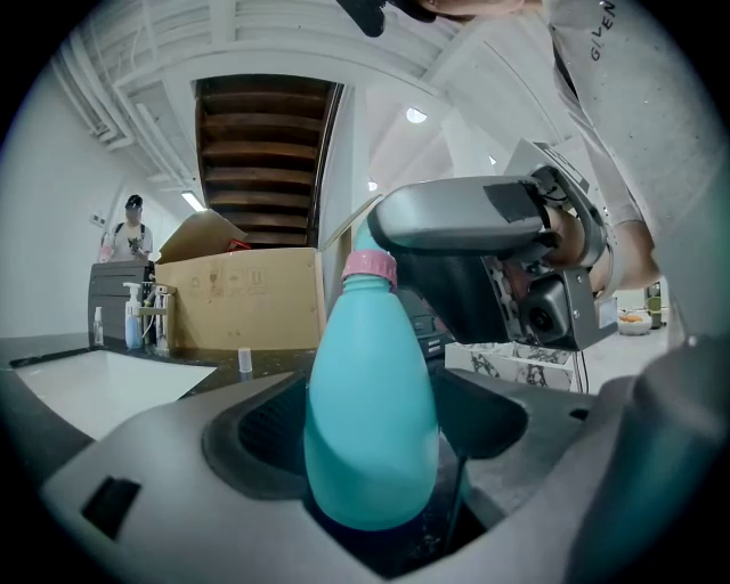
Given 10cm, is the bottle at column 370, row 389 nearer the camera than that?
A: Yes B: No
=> A
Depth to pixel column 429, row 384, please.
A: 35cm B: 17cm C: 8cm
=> C
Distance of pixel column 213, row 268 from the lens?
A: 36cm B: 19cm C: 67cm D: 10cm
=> A
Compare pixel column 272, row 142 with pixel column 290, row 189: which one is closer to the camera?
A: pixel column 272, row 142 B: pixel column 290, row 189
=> A
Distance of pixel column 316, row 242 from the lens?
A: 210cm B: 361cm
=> A
